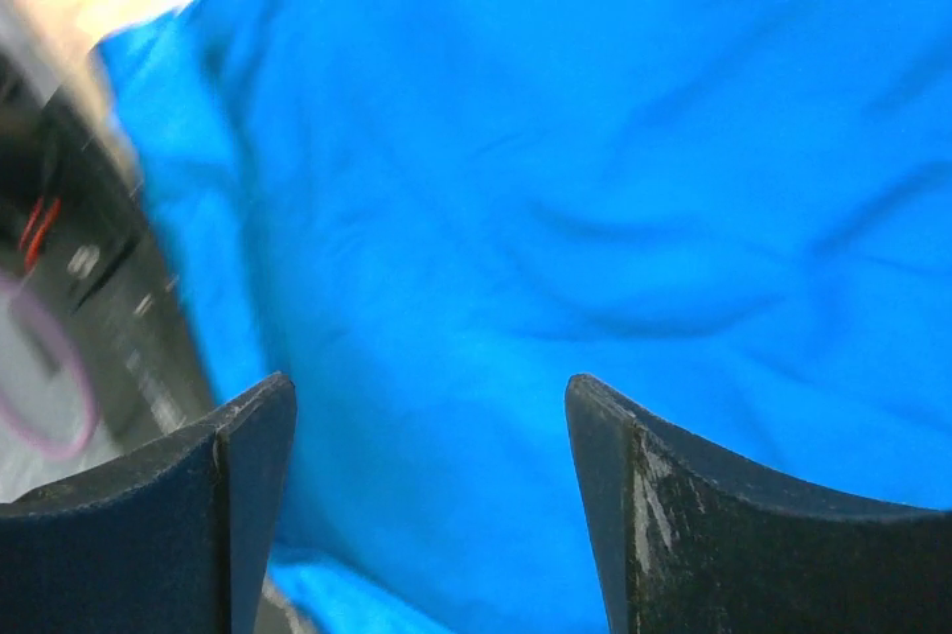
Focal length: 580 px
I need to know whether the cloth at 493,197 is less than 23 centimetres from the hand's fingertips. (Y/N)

Y.

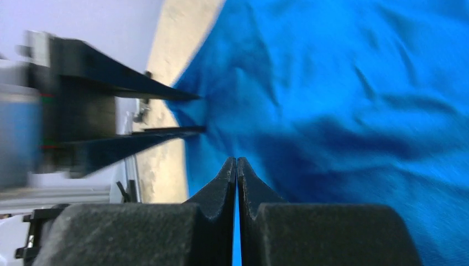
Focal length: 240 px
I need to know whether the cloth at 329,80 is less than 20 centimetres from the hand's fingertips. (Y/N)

Y.

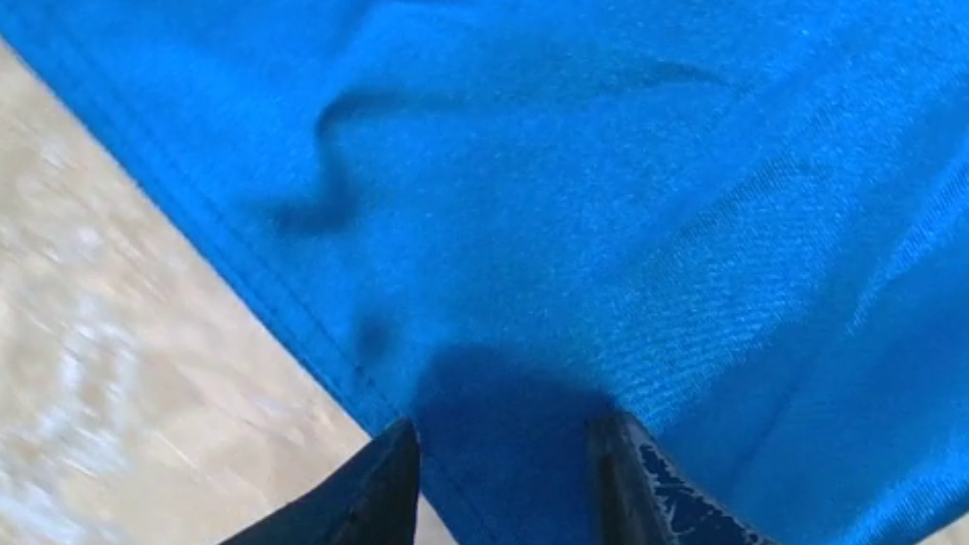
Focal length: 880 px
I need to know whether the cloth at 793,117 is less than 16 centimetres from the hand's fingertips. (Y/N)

Y.

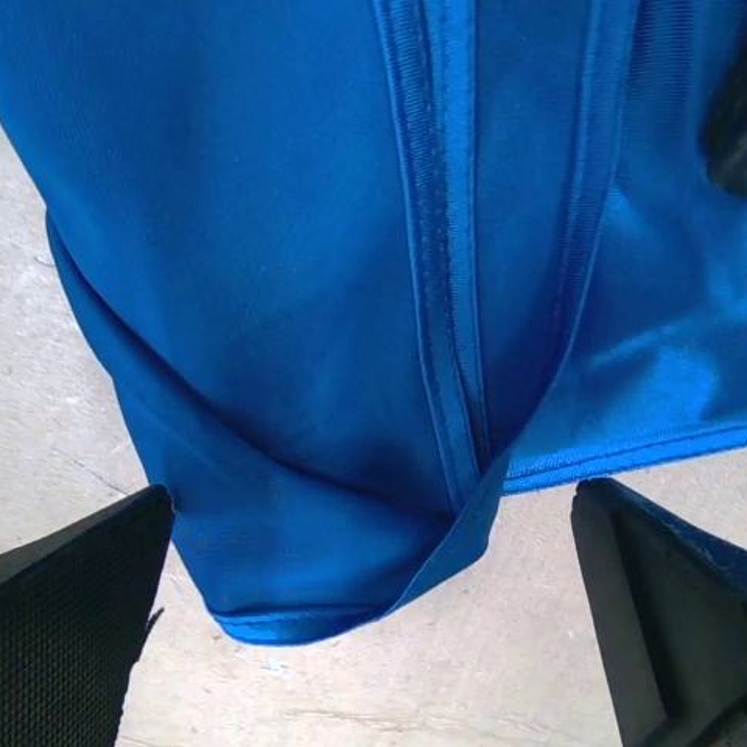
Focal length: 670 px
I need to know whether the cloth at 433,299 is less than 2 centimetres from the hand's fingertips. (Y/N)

N.

